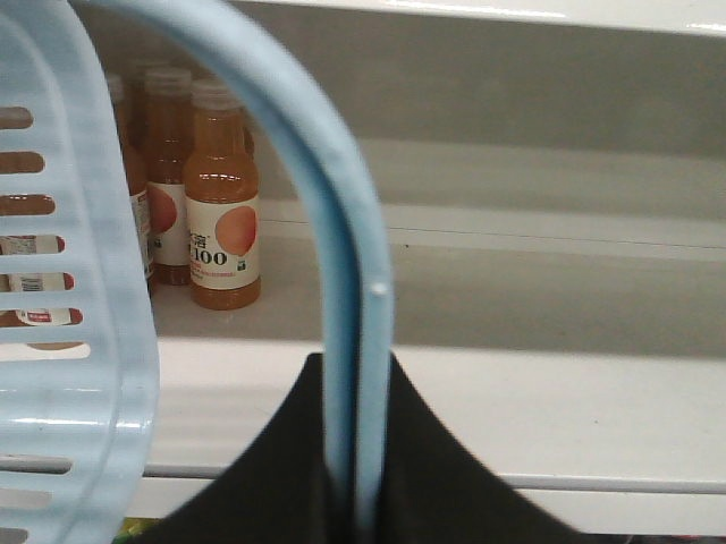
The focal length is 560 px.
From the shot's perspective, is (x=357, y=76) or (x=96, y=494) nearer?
(x=96, y=494)

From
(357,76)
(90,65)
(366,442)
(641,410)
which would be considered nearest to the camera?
(366,442)

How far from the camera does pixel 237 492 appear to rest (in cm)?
7.4

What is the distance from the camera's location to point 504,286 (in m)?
0.600

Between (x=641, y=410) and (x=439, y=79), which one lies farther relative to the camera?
(x=439, y=79)

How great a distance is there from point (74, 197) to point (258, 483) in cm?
19.2

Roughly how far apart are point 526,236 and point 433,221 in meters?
0.113

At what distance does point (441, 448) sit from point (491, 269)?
22.36 inches

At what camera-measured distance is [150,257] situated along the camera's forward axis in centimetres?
53.9

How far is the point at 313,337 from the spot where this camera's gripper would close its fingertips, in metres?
0.383

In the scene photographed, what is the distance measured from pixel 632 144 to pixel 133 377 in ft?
1.884

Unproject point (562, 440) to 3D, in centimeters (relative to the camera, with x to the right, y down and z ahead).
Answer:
(15.1, 13.6, 40.0)

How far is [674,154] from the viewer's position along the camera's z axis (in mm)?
625

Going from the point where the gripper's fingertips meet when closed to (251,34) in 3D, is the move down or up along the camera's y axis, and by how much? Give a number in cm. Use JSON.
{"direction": "up", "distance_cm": 5.9}

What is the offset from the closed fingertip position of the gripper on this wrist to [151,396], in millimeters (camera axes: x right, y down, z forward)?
(-85, 34, 124)

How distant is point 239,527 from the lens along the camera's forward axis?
6.4 centimetres

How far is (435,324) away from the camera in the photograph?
20.41 inches

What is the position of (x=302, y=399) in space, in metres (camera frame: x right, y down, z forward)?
(-0.009, 0.028, 0.104)

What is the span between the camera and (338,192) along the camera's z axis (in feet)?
0.263

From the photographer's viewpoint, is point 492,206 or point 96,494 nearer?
point 96,494

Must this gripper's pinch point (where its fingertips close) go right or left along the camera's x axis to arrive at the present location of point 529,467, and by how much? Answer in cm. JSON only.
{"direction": "right", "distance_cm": 11.9}

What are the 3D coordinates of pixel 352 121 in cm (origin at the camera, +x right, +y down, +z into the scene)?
(0.3, -13.6, 60.5)

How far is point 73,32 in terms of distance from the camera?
0.187m

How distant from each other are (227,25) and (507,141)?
1.906ft

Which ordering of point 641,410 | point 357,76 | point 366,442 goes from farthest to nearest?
point 357,76 > point 641,410 > point 366,442

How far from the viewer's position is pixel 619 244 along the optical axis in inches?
26.54

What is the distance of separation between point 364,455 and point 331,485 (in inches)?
0.48
